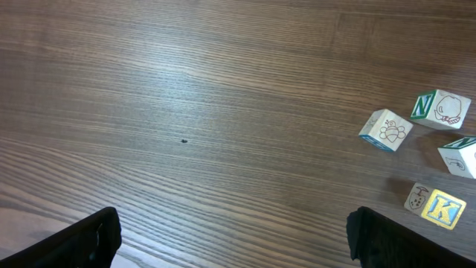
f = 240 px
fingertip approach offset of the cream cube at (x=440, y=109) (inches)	5.4
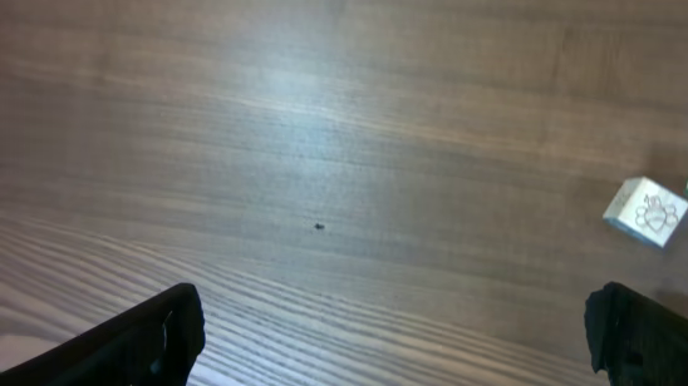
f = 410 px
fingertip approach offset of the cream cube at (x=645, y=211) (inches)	5.1
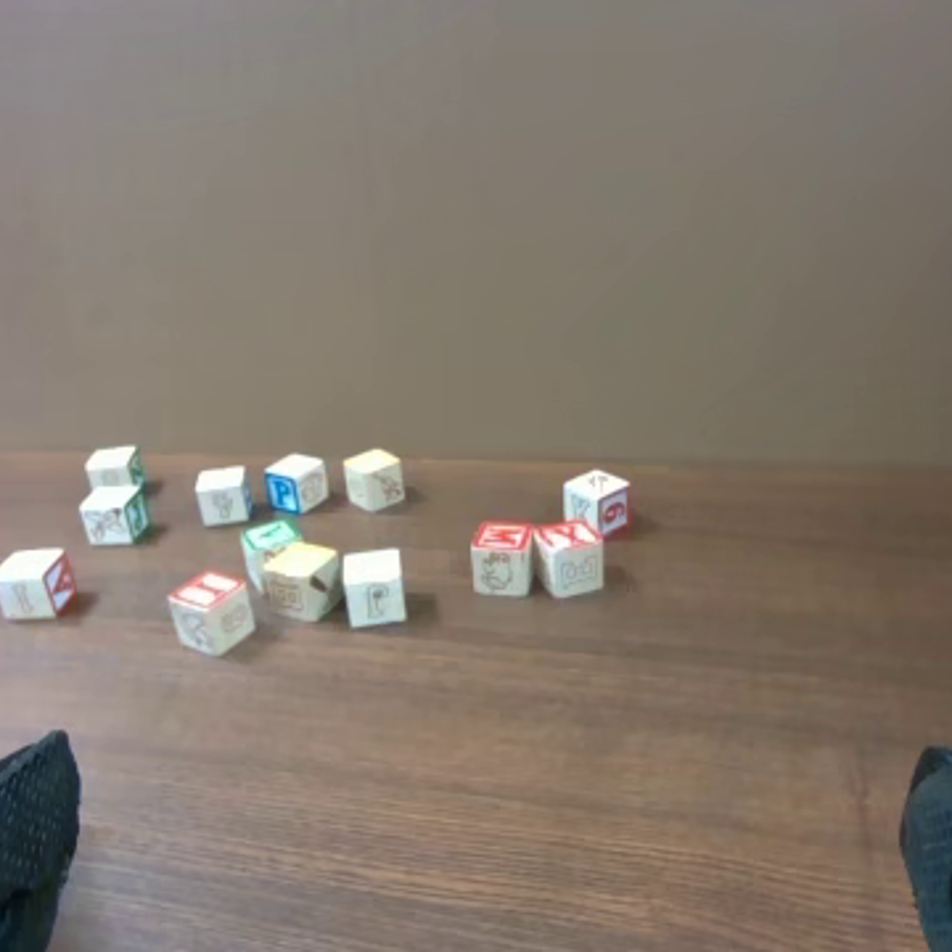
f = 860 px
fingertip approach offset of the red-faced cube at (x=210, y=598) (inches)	11.9
